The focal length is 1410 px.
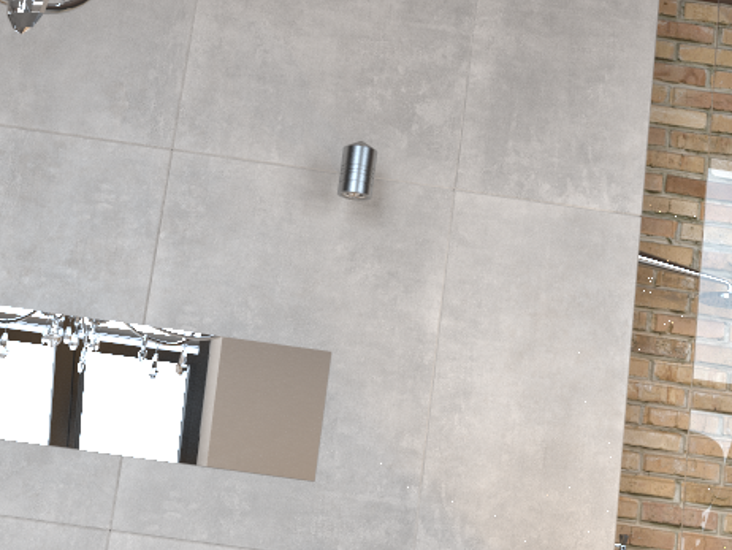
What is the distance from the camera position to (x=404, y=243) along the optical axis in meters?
4.23

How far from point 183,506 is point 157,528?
94 millimetres

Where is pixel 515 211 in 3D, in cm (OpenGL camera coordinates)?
(45, 19, -428)

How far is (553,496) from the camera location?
4138 mm

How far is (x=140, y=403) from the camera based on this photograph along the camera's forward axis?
4.08 metres

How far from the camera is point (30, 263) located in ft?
13.5

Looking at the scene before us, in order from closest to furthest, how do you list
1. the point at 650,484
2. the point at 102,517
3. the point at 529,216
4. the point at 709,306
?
the point at 709,306, the point at 102,517, the point at 529,216, the point at 650,484

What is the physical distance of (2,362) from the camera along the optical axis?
4065mm

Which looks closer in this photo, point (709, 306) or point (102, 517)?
point (709, 306)

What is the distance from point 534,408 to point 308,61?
1.25m

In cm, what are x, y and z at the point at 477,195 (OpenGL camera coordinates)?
(34, 24, -428)

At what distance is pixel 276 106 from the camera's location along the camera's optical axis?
4.27 m

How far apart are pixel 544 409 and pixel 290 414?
75 centimetres

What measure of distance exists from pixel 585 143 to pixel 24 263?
174 centimetres

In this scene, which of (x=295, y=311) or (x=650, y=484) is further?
(x=650, y=484)

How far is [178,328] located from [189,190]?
1.37 feet

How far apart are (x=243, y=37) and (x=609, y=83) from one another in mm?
1148

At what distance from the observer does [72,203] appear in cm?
417

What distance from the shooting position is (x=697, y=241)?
15.6 ft

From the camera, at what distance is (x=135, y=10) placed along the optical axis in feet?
14.1

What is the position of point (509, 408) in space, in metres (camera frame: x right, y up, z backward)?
(0.42, -0.39, -4.17)

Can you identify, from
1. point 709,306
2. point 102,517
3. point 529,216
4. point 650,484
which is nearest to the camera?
point 709,306
